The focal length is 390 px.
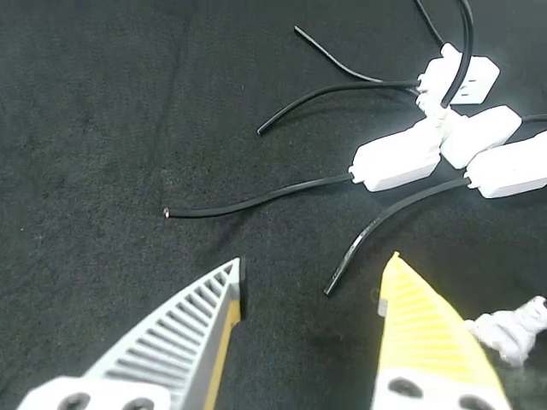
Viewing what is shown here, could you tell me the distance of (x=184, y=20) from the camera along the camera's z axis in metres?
0.32

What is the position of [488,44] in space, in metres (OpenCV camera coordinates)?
(0.191, -0.133, 0.331)

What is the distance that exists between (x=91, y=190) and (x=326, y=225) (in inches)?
5.76

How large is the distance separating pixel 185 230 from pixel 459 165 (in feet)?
0.60

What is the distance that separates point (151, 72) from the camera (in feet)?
0.95

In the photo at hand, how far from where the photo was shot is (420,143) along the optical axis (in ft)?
0.79

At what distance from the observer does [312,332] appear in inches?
8.18

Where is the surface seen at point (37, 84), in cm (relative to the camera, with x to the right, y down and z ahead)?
(-16.1, -8.3, 27.8)

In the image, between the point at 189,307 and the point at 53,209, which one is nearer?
the point at 189,307

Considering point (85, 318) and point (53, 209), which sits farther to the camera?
point (53, 209)

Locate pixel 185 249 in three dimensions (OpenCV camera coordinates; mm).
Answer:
(-45, 28, 225)

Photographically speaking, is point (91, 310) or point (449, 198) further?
point (449, 198)

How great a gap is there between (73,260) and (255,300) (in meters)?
0.10

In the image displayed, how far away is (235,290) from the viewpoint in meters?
0.12

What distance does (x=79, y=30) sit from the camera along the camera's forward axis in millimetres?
307

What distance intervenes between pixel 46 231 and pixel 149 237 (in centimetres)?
5.9

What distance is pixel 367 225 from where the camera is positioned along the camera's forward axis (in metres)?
0.24

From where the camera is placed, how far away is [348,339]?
20.7 cm

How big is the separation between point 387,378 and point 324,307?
0.442 ft

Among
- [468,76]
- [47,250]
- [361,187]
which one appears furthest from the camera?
[468,76]

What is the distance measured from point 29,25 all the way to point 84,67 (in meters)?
0.07

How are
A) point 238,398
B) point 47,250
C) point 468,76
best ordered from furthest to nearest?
point 468,76
point 47,250
point 238,398

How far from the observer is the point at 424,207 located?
24.9 cm
